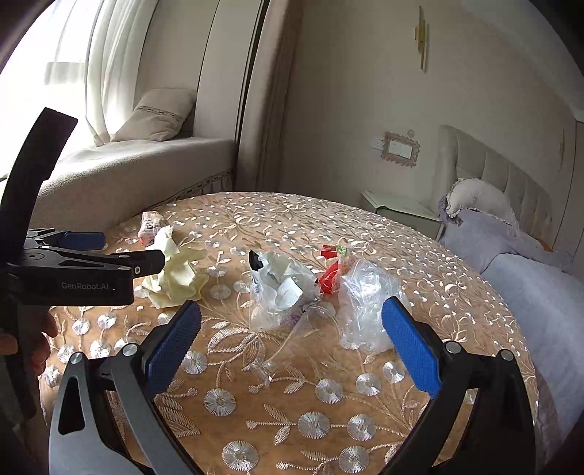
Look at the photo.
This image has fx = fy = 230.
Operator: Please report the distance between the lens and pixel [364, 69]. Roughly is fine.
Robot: 1.08 m
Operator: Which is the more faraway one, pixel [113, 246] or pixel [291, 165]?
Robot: pixel [291, 165]
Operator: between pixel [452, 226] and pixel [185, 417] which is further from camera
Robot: pixel [452, 226]
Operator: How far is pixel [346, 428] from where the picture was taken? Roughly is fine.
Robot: 0.12 m
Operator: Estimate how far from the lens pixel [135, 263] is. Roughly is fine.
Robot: 0.12 m
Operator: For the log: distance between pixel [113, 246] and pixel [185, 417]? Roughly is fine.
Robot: 0.28 m
